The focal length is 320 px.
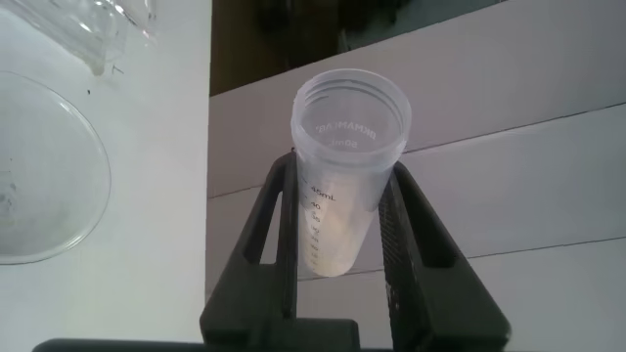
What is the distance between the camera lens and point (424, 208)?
3.73 inches

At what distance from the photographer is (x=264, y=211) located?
0.316 feet

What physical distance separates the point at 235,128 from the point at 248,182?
22.9 centimetres

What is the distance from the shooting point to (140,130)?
329 millimetres

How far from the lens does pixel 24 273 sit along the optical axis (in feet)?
0.676

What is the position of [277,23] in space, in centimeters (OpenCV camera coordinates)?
(-34.2, -160.6, 325.8)

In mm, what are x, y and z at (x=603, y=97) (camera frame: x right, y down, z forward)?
(934, -264, 1004)

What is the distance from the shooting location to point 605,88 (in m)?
0.991

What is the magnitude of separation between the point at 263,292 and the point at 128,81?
339 mm

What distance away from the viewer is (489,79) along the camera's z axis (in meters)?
1.022

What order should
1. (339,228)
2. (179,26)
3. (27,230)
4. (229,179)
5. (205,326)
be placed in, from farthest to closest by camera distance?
(229,179)
(179,26)
(27,230)
(339,228)
(205,326)

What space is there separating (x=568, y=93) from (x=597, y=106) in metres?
0.105

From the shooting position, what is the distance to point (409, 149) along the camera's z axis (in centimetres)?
115.3

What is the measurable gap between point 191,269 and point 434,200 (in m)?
0.911

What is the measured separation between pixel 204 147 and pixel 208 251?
95.1 centimetres

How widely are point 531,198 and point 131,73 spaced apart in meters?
1.113

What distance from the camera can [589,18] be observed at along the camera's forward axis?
2.995 ft

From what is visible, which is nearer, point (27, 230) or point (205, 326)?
point (205, 326)

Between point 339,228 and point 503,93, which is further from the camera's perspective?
point 503,93

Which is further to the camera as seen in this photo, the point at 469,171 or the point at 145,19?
the point at 469,171

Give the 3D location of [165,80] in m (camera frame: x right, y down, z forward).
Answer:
(-0.176, -0.120, 0.383)

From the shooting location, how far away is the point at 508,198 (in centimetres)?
100.7

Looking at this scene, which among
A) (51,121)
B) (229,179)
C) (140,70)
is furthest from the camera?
(229,179)
